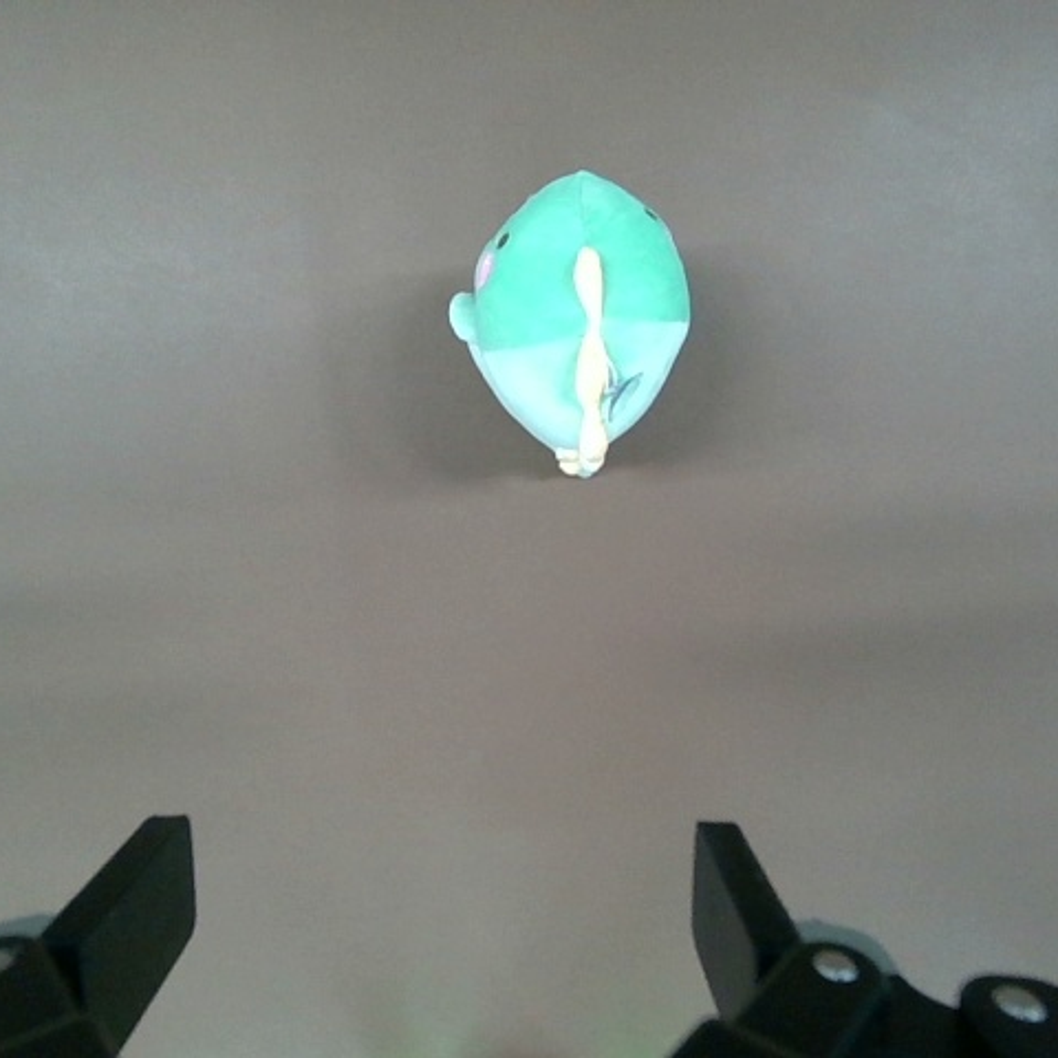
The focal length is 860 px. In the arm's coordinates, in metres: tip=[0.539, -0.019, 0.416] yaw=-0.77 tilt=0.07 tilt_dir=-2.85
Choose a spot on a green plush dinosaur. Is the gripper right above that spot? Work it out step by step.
Green plush dinosaur: pixel (583, 318)
Going straight down, the gripper lands at: (506, 511)
Error right in the image: about 0.039 m
Error up in the image: about 0.113 m
Image right, in the arm's axes = (cos(yaw), sin(yaw)) = (cos(-0.77), sin(-0.77)) = (0.718, -0.696)
Image up, in the arm's axes = (-sin(yaw), cos(yaw)) = (0.696, 0.718)
Move = error right * image right + error up * image up = 0.039 * (0.718, -0.696) + 0.113 * (0.696, 0.718) = (0.107, 0.054) m
New position = tip + move = (0.539, -0.019) + (0.107, 0.054) = (0.646, 0.035) m
Distance to move = sqrt(0.107^2 + 0.054^2) = 0.120 m
Lined up (within 0.02 m)? 0.120 >= 0.02, so no
